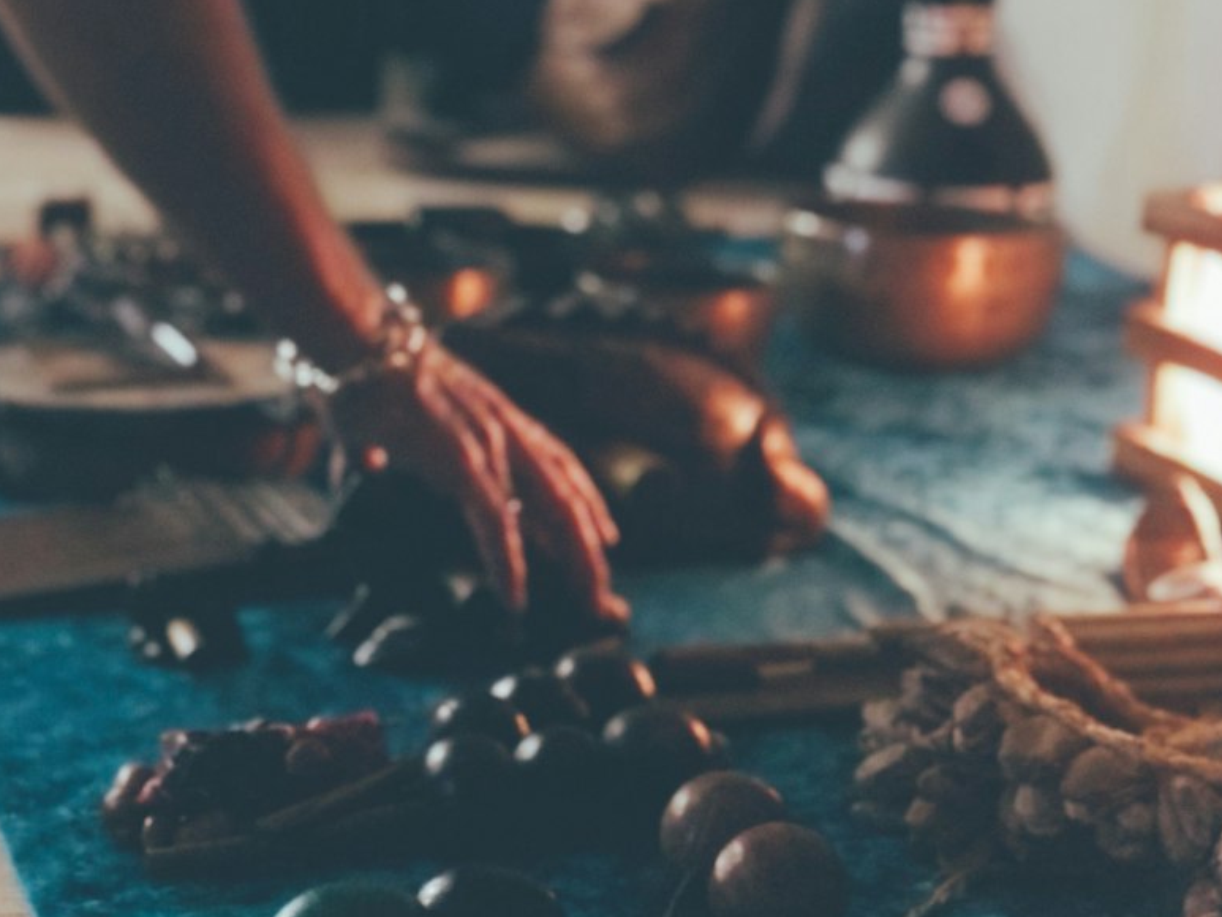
**The brass bowl at [922, 283]: how long? Roughly is fine. Write numbers in words.**
fifteen centimetres

**The beaded bracelet at [377, 362]: how long? Roughly is fine. Write numbers in words.**
six centimetres

**What distance is the dark bottle at [947, 101] from the camera at? Roughly is fine. Write numbers in words.**
two hundred three centimetres

